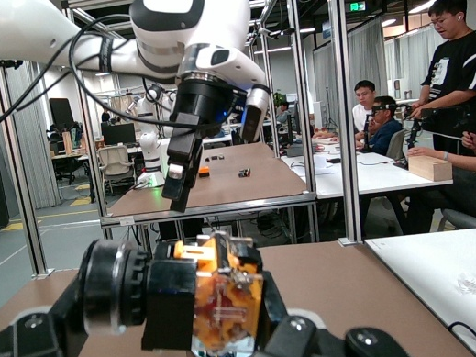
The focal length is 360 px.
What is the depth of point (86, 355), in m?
0.83
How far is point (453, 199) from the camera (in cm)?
193.7
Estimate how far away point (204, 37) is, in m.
0.47
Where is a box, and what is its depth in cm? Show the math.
Location: (434, 169)
Edge pixels: (409, 168), (451, 168)
Apparent span = 451 - 409 = 42 px
Physical span ≈ 22.3 cm
Distance = focal length * physical span / apparent span = 360 * 22.3 / 42 = 191.1 cm
